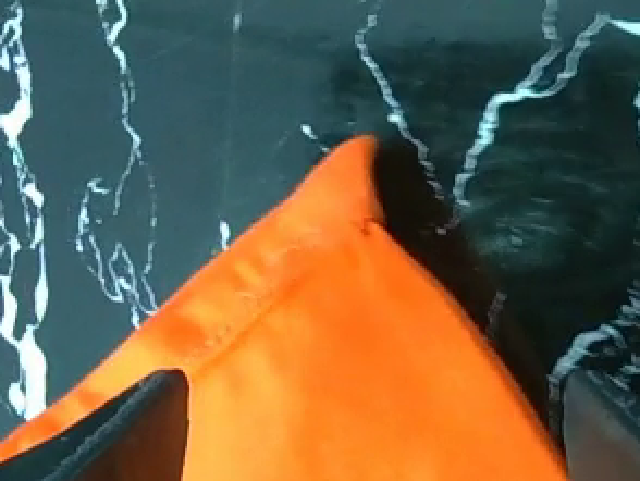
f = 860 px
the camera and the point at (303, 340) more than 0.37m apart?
no
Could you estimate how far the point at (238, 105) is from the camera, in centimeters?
19.0cm
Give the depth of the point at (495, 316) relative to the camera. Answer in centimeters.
15.8cm
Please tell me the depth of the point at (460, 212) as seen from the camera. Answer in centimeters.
16.0cm
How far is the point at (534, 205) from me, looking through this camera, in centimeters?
15.1cm
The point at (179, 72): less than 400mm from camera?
yes
